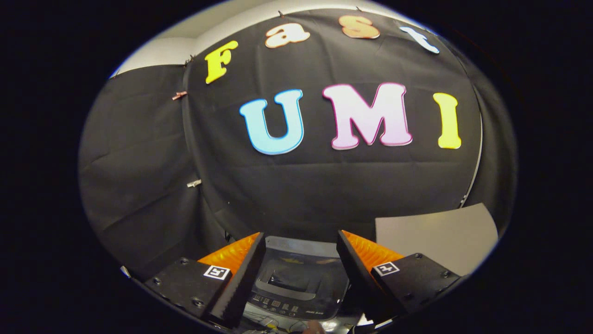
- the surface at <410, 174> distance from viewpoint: 0.542 m
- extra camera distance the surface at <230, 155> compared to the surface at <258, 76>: 0.223 m
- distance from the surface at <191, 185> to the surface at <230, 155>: 0.377 m
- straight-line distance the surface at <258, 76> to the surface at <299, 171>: 0.569 m
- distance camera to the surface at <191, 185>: 0.806 m
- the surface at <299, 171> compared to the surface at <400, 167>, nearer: the surface at <400, 167>
